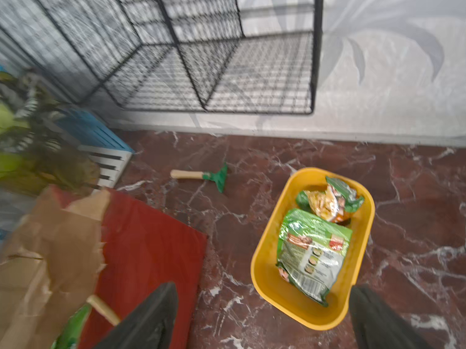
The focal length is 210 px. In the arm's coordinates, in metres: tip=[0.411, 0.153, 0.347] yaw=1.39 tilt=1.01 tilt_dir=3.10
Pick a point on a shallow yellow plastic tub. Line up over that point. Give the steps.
Shallow yellow plastic tub: at (283, 295)
Going straight down, the gripper lands at: (300, 301)
Gap right in the picture ≈ -0.028 m
Gap up in the picture ≈ 0.007 m
Picture right, in the arm's axes = (cos(yaw), sin(yaw)) = (cos(1.39), sin(1.39)) = (0.180, 0.984)
Picture up, in the arm's axes = (-sin(yaw), cos(yaw)) = (-0.984, 0.180)
Move = gap right × picture right + gap up × picture up = -0.028 × (0.180, 0.984) + 0.007 × (-0.984, 0.180) = (-0.012, -0.026) m
Goal = tip + move = (0.411, 0.153) + (-0.012, -0.026) = (0.399, 0.127) m
Length of the move = √((-0.012)² + (-0.026)²) = 0.029 m
Already lined up (within 0.02 m)? 0.029 ≥ 0.02, so no
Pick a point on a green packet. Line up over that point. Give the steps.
Green packet: at (314, 242)
Going straight down, the gripper lands at: (300, 301)
Gap right in the picture ≈ 0.034 m
Gap up in the picture ≈ 0.094 m
Picture right, in the arm's axes = (cos(yaw), sin(yaw)) = (cos(1.39), sin(1.39)) = (0.180, 0.984)
Picture up, in the arm's axes = (-sin(yaw), cos(yaw)) = (-0.984, 0.180)
Move = gap right × picture right + gap up × picture up = 0.034 × (0.180, 0.984) + 0.094 × (-0.984, 0.180) = (-0.086, 0.050) m
Goal = tip + move = (0.411, 0.153) + (-0.086, 0.050) = (0.325, 0.203) m
Length of the move = √((-0.086)² + 0.050²) = 0.099 m
Already lined up (within 0.02 m)? 0.099 ≥ 0.02, so no
